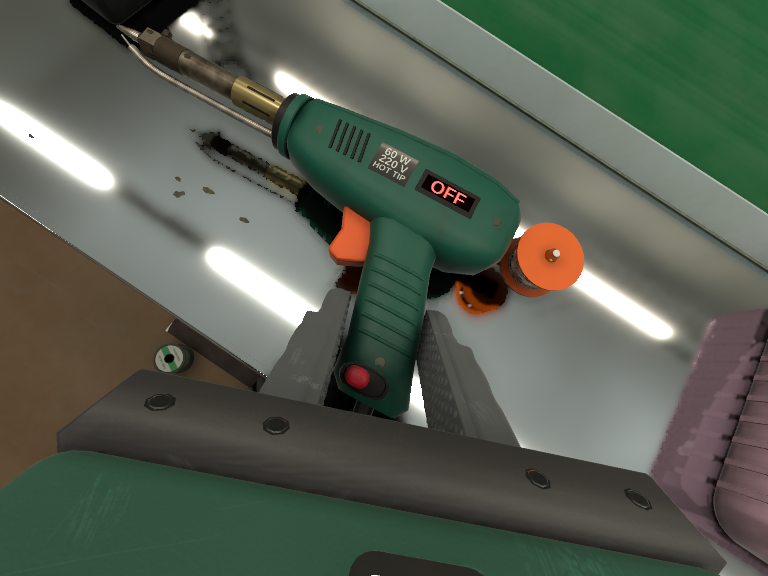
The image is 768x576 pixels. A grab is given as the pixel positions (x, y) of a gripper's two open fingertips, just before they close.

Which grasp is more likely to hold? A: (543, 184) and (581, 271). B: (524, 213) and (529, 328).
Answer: B

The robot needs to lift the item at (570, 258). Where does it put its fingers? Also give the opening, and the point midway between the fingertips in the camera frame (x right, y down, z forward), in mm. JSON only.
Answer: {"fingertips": [[501, 225], [551, 313]], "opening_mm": 58, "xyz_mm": [83, -11, 206]}

